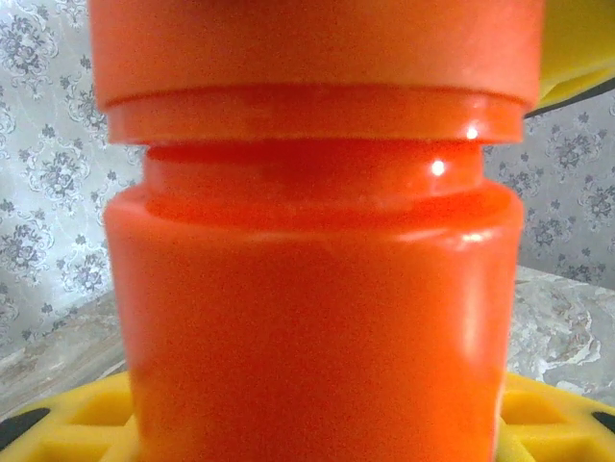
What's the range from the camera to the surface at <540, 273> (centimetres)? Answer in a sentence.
Along the camera's viewing axis, the surface at <540, 273> is 54.4 centimetres out.
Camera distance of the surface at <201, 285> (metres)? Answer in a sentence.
The surface at <201, 285> sits 0.045 metres from the camera.
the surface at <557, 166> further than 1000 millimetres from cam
no
